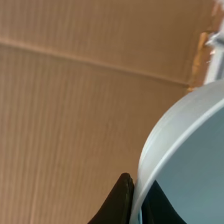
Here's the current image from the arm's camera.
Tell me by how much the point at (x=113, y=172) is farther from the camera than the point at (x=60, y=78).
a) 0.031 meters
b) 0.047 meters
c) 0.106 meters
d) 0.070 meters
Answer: d
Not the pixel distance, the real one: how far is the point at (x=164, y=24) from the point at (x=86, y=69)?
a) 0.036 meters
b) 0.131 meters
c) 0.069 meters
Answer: b
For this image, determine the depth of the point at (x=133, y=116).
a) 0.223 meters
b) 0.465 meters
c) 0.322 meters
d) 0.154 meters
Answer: c
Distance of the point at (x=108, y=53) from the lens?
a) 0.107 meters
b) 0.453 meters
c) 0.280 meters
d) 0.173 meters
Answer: c
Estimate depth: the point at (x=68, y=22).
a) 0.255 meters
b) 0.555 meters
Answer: a
